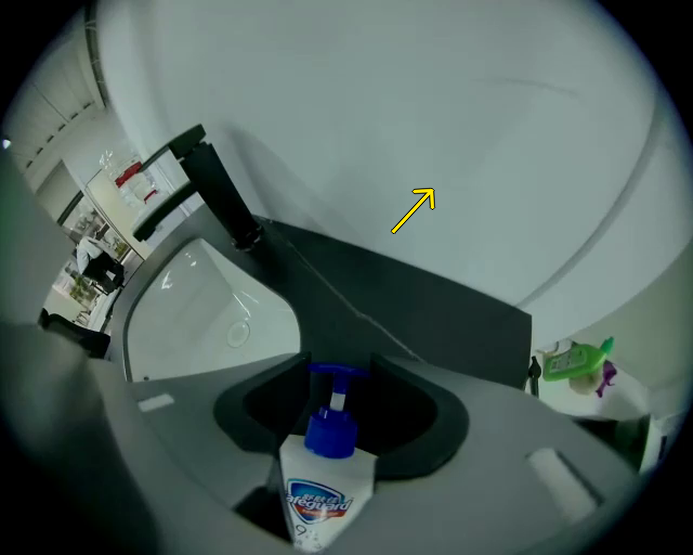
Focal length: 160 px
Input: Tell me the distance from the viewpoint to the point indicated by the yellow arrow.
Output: around 148 millimetres
